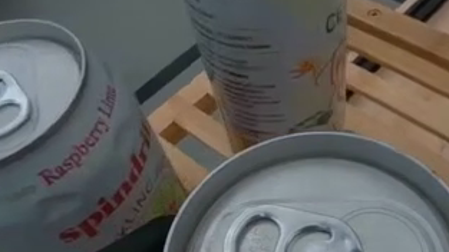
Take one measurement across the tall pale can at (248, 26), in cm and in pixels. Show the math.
True span ≈ 5.2 cm
Edge pixels: (192, 26), (346, 26)
Span in pixels = 346 − 192 = 154 px
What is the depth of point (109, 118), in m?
0.124
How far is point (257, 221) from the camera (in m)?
0.089
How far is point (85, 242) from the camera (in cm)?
13.1
